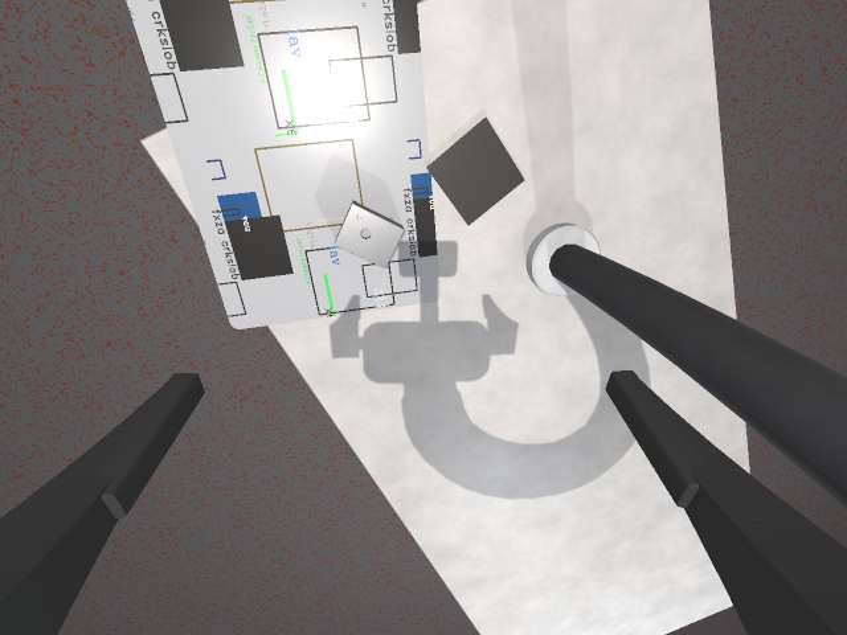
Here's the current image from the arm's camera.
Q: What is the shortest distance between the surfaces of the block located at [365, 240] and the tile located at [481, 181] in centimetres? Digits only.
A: 6.1
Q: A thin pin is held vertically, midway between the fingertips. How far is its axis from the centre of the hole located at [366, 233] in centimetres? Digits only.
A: 2.5
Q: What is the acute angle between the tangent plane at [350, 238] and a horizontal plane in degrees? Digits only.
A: 0
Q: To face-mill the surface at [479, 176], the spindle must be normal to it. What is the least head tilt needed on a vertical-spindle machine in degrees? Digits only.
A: 0
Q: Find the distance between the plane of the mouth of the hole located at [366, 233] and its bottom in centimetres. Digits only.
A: 0.9
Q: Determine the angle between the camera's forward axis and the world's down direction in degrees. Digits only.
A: 24
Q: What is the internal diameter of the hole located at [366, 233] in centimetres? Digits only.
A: 1.2
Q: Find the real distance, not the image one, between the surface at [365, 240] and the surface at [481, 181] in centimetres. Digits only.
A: 14.8
